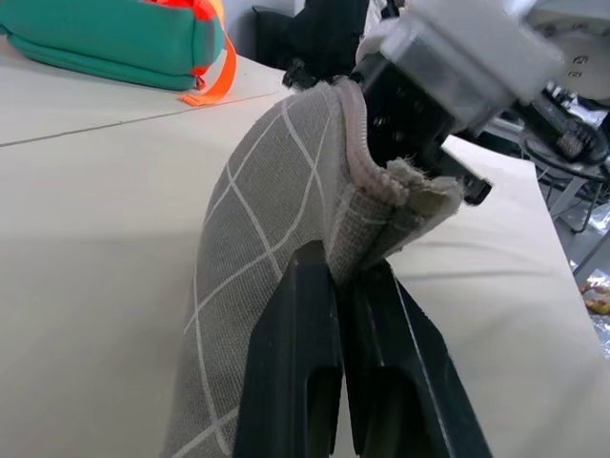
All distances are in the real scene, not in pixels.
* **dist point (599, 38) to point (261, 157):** 16.5 cm
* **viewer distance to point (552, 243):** 37.5 cm
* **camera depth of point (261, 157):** 13.6 cm
